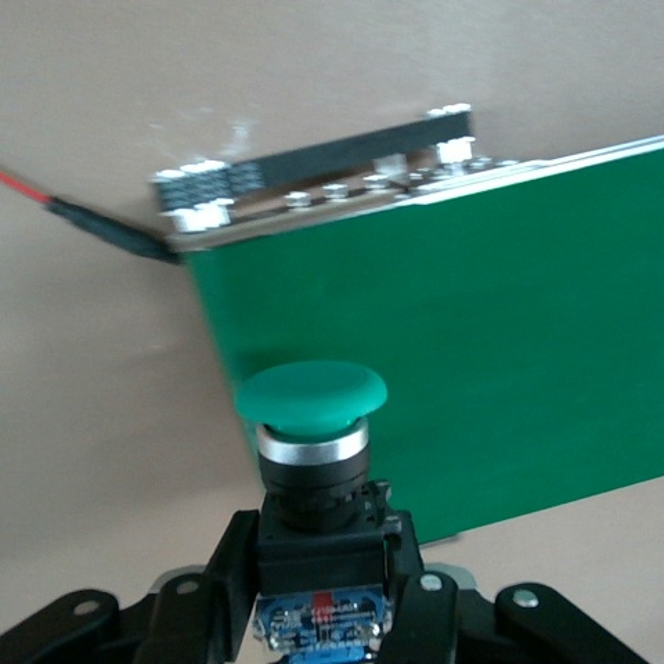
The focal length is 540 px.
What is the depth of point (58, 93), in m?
0.221
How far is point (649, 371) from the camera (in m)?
0.225
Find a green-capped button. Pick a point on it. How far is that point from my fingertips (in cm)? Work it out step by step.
Where the fingertips would meet: pixel (323, 540), depth ≈ 16.4 cm
Green-capped button: pixel (307, 400), depth ≈ 13.7 cm
Forward = object depth − fingertip depth = 13.7 − 16.4 = -2.7 cm
Right of the fingertips ≈ -0.2 cm
Down from the fingertips ≈ -4.6 cm
Total distance = √(forward² + right² + down²) = √((-2.7)² + (-0.2)² + (-4.6)²) = 5.3 cm
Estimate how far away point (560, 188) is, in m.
0.194
